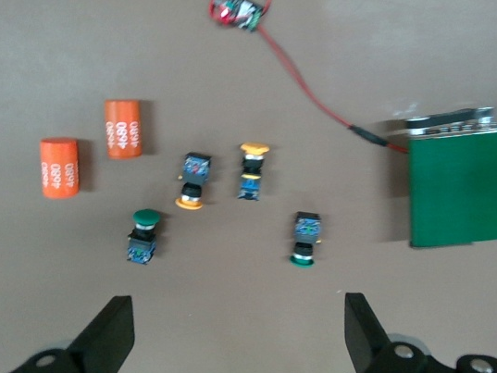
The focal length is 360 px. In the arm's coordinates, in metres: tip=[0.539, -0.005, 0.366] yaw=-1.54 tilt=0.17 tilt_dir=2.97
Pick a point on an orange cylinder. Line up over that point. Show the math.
Orange cylinder: pixel (60, 180)
Spot straight below the gripper: (264, 149)
Error right in the picture ≈ -0.289 m
Error up in the picture ≈ -0.036 m
Picture right, in the arm's axes = (cos(yaw), sin(yaw)) = (cos(-1.54), sin(-1.54)) = (0.031, -1.000)
Picture up, in the arm's axes = (-sin(yaw), cos(yaw)) = (1.000, 0.031)
Move = error right · picture right + error up · picture up = -0.289 · (0.031, -1.000) + (-0.036) · (1.000, 0.031) = (-0.045, 0.288) m
Goal = tip + move = (0.539, -0.005) + (-0.045, 0.288) = (0.494, 0.283) m
Distance to move = √((-0.045)² + 0.288²) = 0.291 m
Lined up before moving (within 0.02 m)? 0.291 ≥ 0.02, so no
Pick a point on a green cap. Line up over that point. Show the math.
Green cap: pixel (146, 217)
Spot straight below the gripper: (264, 149)
Error right in the picture ≈ -0.176 m
Error up in the picture ≈ -0.100 m
Picture right, in the arm's axes = (cos(yaw), sin(yaw)) = (cos(-1.54), sin(-1.54)) = (0.031, -1.000)
Picture up, in the arm's axes = (-sin(yaw), cos(yaw)) = (1.000, 0.031)
Move = error right · picture right + error up · picture up = -0.176 · (0.031, -1.000) + (-0.100) · (1.000, 0.031) = (-0.105, 0.173) m
Goal = tip + move = (0.539, -0.005) + (-0.105, 0.173) = (0.434, 0.168) m
Distance to move = √((-0.105)² + 0.173²) = 0.202 m
Lined up before moving (within 0.02 m)? 0.202 ≥ 0.02, so no
